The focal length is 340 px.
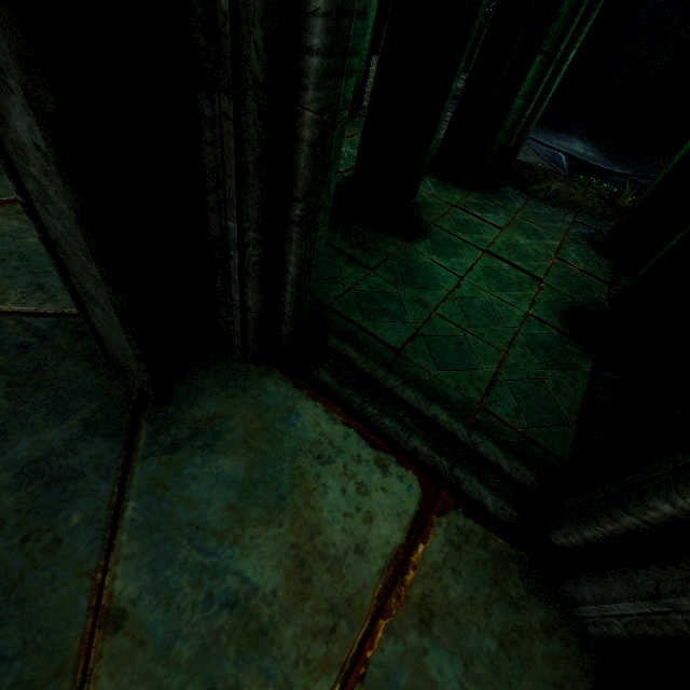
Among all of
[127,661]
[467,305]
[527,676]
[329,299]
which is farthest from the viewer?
[467,305]

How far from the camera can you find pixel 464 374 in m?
3.09

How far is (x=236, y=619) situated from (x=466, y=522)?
134cm

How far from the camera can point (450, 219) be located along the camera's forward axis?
493 cm

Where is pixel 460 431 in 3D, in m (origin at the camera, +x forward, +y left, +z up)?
(2.44, -0.82, -0.61)

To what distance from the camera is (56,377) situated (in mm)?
2135

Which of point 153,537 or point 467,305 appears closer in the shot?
point 153,537

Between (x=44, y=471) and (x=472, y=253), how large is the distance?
4.58m

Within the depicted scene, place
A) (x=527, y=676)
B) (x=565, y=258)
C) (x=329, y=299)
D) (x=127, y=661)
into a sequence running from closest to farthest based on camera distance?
1. (x=127, y=661)
2. (x=527, y=676)
3. (x=329, y=299)
4. (x=565, y=258)

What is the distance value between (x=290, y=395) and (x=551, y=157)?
1106 cm

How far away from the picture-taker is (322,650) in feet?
5.19

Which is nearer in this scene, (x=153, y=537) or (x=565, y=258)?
(x=153, y=537)

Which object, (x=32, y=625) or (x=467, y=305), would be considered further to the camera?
(x=467, y=305)

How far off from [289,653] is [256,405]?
4.19 ft

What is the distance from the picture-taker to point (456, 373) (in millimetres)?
3080

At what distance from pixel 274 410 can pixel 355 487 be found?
2.35ft

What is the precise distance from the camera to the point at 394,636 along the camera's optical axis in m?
1.67

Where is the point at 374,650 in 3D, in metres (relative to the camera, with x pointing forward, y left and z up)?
(1.62, -0.14, -1.43)

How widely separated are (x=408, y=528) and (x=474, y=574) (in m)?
0.42

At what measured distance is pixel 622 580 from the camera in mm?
1541

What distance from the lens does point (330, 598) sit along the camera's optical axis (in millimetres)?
1709

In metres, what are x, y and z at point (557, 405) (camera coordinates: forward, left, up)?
(3.04, -1.87, -0.54)

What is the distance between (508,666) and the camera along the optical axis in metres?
1.68
